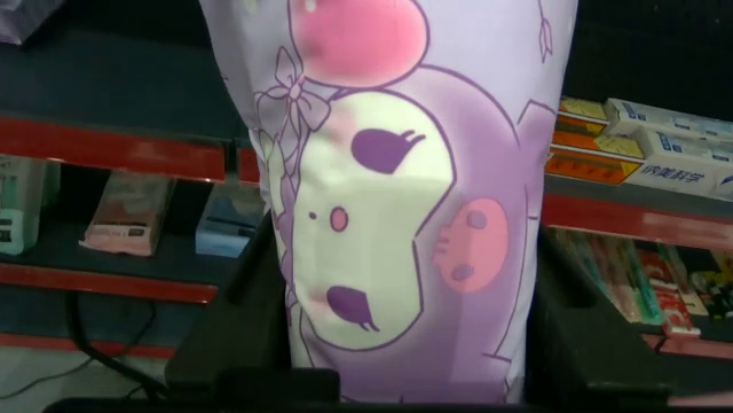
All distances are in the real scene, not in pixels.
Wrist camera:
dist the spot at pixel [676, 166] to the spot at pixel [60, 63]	0.65 meters
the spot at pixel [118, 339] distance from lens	1.00 meters
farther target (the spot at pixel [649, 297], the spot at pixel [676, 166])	the spot at pixel [649, 297]
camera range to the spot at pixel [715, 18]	0.58 meters
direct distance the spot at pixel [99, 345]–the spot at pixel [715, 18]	1.48 meters
